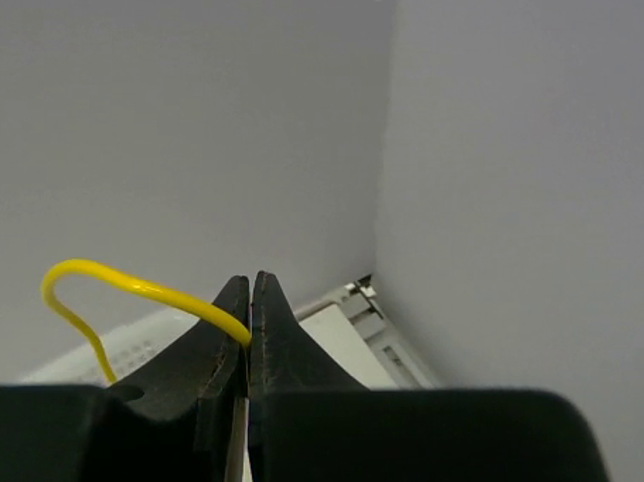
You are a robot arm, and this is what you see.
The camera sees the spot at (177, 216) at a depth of 40.3 centimeters.
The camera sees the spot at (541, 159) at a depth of 35.4 centimeters.
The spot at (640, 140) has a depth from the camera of 29.0 centimeters.
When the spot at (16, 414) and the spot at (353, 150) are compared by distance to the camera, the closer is the spot at (16, 414).
